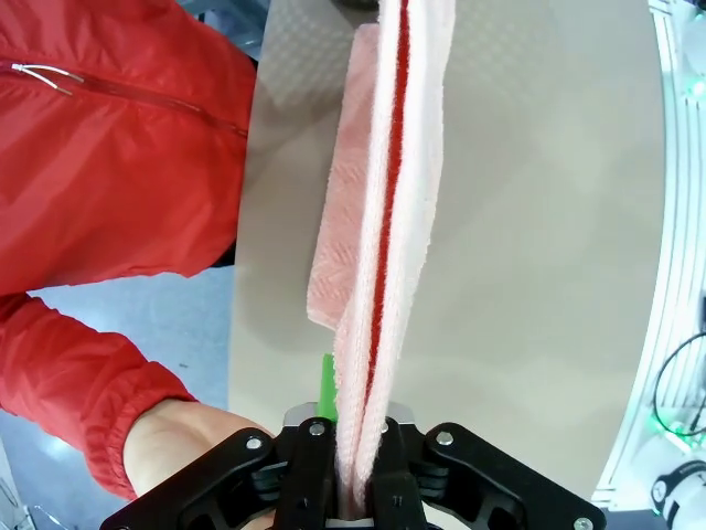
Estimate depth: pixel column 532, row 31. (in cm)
45.1 centimeters
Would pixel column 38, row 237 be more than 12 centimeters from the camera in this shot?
yes
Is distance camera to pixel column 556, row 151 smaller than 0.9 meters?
yes
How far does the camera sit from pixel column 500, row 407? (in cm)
50.9 centimeters
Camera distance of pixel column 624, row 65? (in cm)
42.5 centimeters
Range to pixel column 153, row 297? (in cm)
162.4 centimeters
